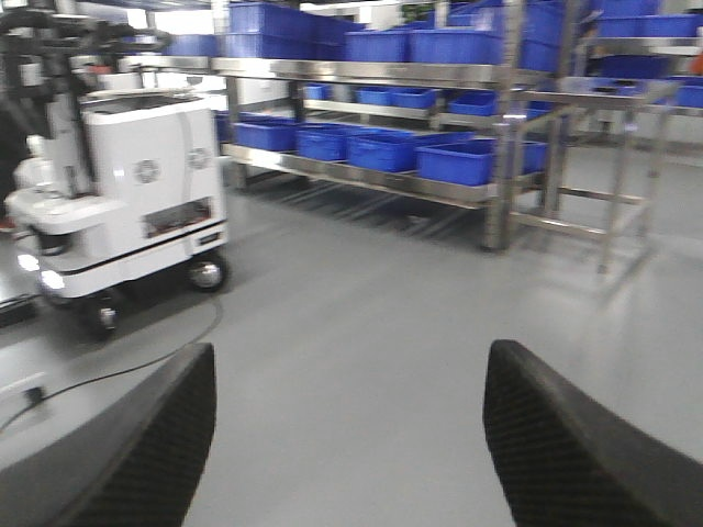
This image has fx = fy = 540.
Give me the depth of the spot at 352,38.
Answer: ~268cm
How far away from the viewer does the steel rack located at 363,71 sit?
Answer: ~269cm
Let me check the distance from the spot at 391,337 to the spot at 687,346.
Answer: ~102cm
